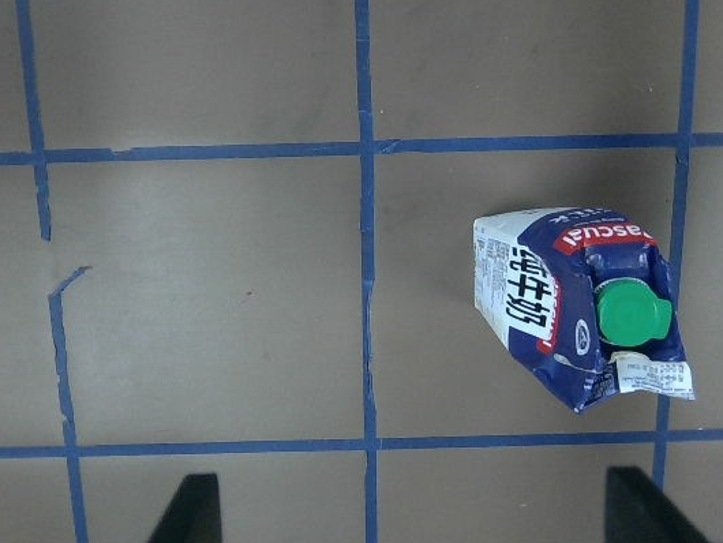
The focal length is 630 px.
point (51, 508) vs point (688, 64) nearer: Point (688, 64).
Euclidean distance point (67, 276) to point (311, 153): 0.214m.
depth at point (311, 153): 0.474m.
